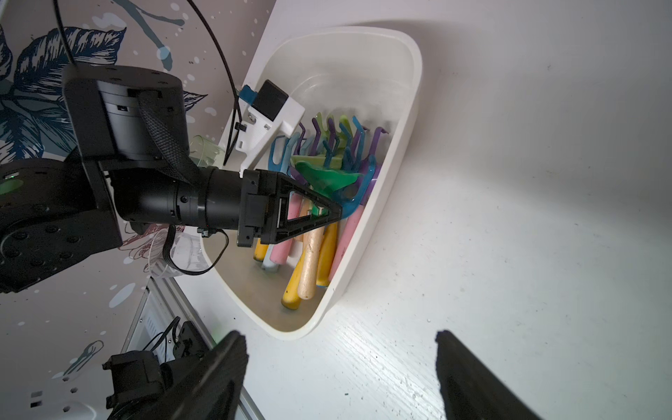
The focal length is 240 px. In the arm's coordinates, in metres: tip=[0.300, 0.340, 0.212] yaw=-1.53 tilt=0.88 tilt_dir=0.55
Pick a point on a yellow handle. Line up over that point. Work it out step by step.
Yellow handle: pixel (327, 250)
Spot straight below the gripper: (428, 304)
Gap right in the picture ≈ -0.109 m
Gap up in the picture ≈ 0.057 m
Picture right, in the arm's axes = (cos(yaw), sin(yaw)) = (cos(-1.53), sin(-1.53)) = (0.041, -0.999)
Picture up, in the arm's axes = (-sin(yaw), cos(yaw)) = (0.999, 0.041)
Move = gap right * picture right + gap up * picture up = -0.109 * (0.041, -0.999) + 0.057 * (0.999, 0.041) = (0.052, 0.111) m
Target = tip + move = (0.300, 0.340) + (0.052, 0.111) = (0.352, 0.451) m
Distance to move = sqrt(0.052^2 + 0.111^2) = 0.123 m
Lined up already (within 0.02 m)? 0.123 >= 0.02, so no
